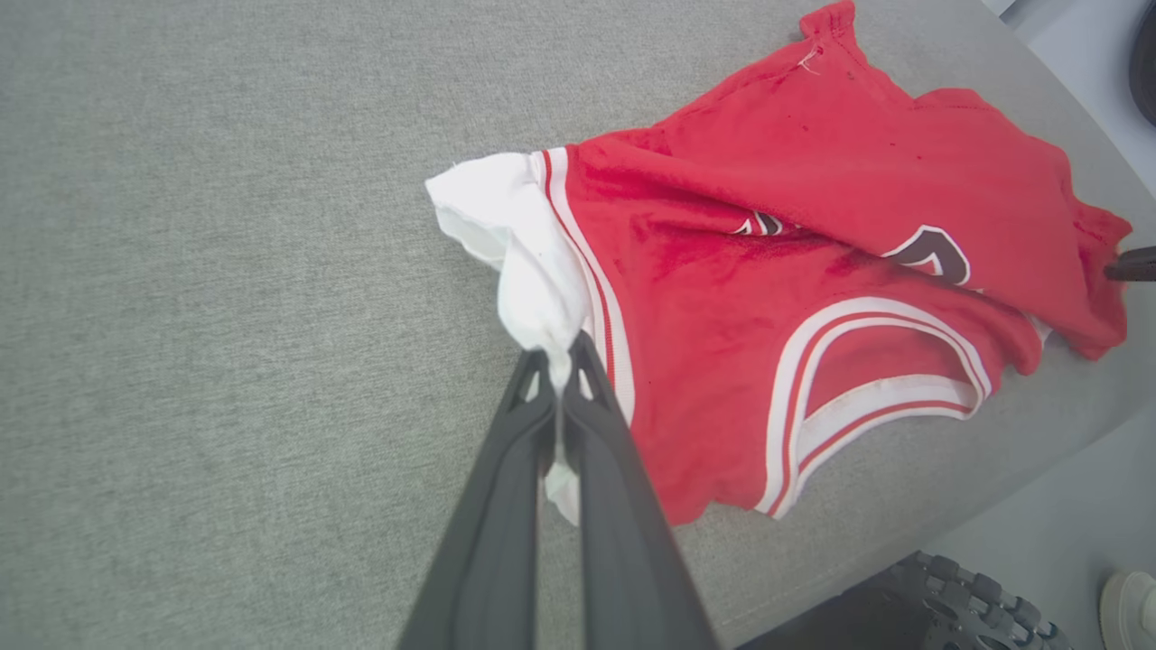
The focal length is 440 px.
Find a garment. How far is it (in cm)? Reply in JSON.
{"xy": [841, 246], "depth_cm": 23.3}
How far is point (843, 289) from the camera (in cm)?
22.8
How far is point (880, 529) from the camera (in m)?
0.213
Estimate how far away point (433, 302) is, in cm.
18.6
